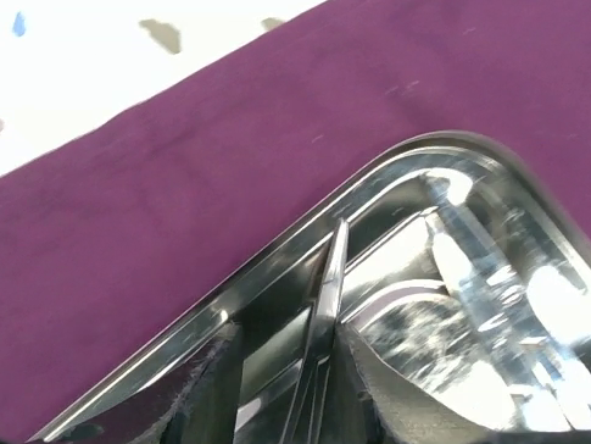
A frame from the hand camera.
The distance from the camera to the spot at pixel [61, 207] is 15.6 centimeters.
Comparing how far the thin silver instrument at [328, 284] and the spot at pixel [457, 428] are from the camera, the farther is the thin silver instrument at [328, 284].
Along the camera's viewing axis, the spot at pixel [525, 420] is 14.3 centimeters out.
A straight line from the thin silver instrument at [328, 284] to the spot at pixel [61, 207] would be 8.9 centimeters long.
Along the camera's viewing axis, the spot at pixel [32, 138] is 16.0 centimeters out.
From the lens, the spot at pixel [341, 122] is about 15.6 centimeters away.
